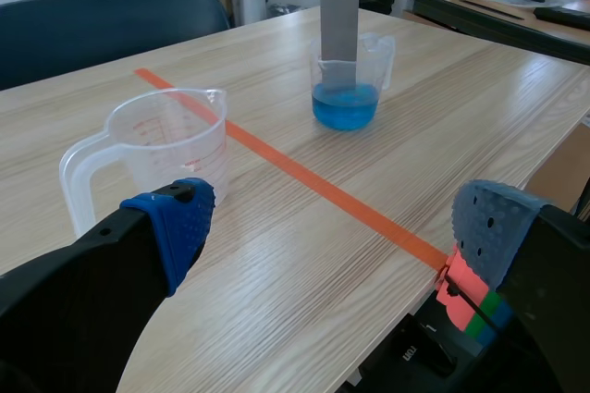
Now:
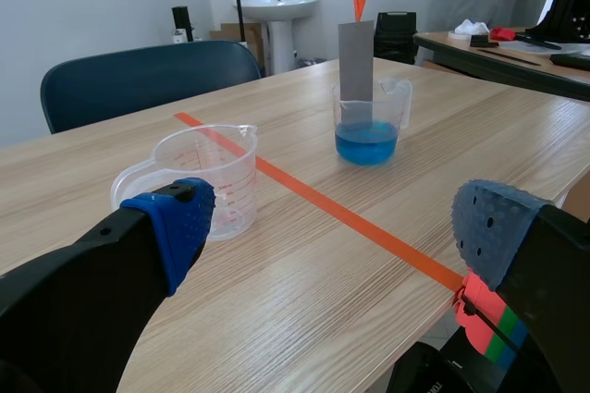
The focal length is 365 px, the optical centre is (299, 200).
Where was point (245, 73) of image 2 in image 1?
[212, 22]
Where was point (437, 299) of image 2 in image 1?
[420, 279]
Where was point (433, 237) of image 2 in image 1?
[415, 210]
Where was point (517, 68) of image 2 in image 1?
[499, 23]
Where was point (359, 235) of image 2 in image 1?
[338, 209]
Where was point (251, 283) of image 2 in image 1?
[224, 266]
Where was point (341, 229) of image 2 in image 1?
[320, 203]
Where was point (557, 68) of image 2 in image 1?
[540, 23]
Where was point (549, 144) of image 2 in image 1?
[531, 108]
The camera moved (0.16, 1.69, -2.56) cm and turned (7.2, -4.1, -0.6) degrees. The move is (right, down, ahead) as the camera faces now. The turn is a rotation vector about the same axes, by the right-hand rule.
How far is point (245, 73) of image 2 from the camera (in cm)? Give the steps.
Same point in image 1: (212, 22)
Lens distortion: small
With the camera's turn undone = (212, 22) rotated by (-7.2, 4.1, 0.6) degrees = (244, 77)
Shift in y = 77 - 73 = 4 px, too small to triangulate
Depth by eye ≈ 80.3 cm
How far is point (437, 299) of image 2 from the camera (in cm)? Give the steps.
Same point in image 1: (420, 279)
Lens distortion: small
With the camera's turn undone = (420, 279) rotated by (-7.2, 4.1, 0.6) degrees = (454, 333)
Shift in y = 333 - 299 = 34 px
Pixels from centre = 333 - 200 = 133 px
Depth = (focal length × move down - pixels from centre × move ahead) / shift = (365 × 1.69 - 133 × (-2.56)) / 34 = (616.85 - (-340.48)) / 34 = 957.33 / 34 = 28.2 cm
